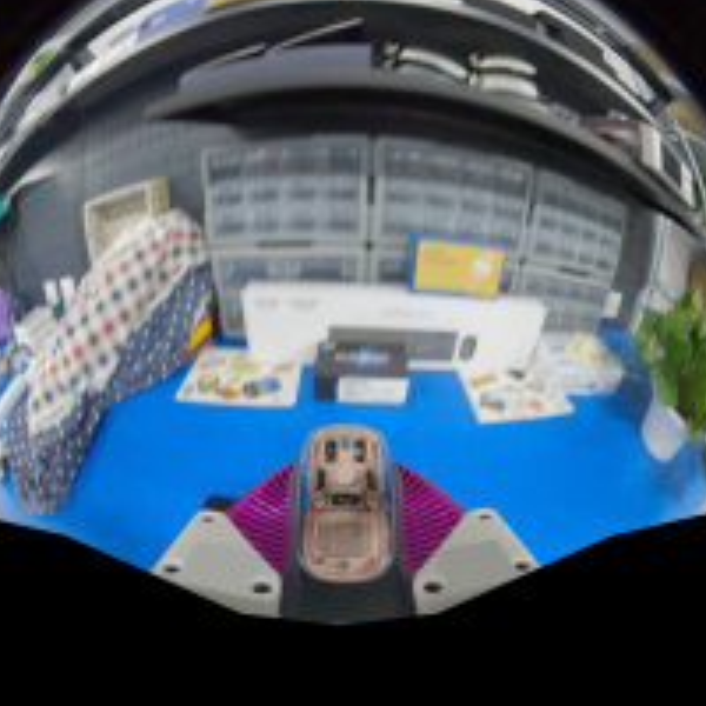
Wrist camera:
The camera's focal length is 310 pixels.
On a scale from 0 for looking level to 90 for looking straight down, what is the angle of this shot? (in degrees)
34

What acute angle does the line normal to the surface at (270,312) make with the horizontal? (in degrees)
3

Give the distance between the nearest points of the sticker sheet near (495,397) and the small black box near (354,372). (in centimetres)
11.1

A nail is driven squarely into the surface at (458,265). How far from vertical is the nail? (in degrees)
88

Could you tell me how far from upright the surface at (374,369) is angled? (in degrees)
85

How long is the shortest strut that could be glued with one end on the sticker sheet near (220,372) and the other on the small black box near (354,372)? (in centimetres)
3.5

